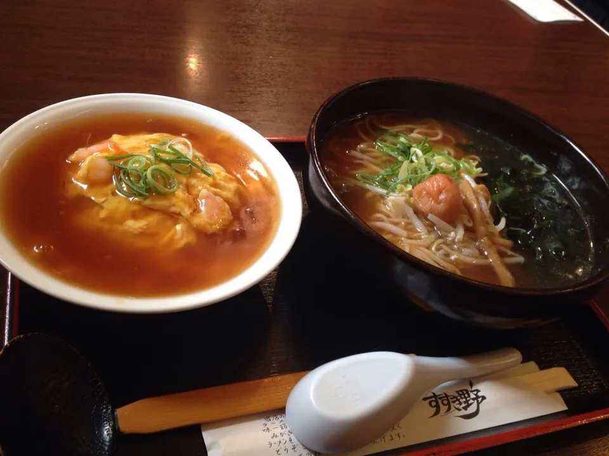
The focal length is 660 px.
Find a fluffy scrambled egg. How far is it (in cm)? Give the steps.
Position in the image: (155, 208)
Endpoints: (67, 180), (232, 215)
Size in pixels = sqrt((232 - 67)^2 + (215 - 180)^2) = 169 px
Real size ≈ 11.1 cm
Distance = focal length * real size / size in pixels = 660 * 11.1 / 169 = 43.3 cm
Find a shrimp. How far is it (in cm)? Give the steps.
Position in the image: (94, 150)
Endpoints: (68, 158), (118, 145)
Size in pixels = sqrt((118 - 68)^2 + (158 - 145)^2) = 52 px
Real size ≈ 3.5 cm
Distance = focal length * real size / size in pixels = 660 * 3.5 / 52 = 44.4 cm
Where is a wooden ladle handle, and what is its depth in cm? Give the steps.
Position in the image: (205, 404)
Endpoints: (118, 421), (304, 373)
Size in pixels = sqrt((304 - 118)^2 + (421 - 373)^2) = 192 px
Real size ≈ 11.1 cm
Distance = focal length * real size / size in pixels = 660 * 11.1 / 192 = 38.2 cm
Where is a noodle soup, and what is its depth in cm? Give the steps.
Position in the image: (458, 201)
Endpoints: (325, 138), (592, 261)
Size in pixels = sqrt((592 - 325)^2 + (261 - 138)^2) = 294 px
Real size ≈ 23.4 cm
Distance = focal length * real size / size in pixels = 660 * 23.4 / 294 = 52.5 cm
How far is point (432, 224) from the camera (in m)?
0.51
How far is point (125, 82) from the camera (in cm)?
60.1
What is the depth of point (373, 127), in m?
0.57
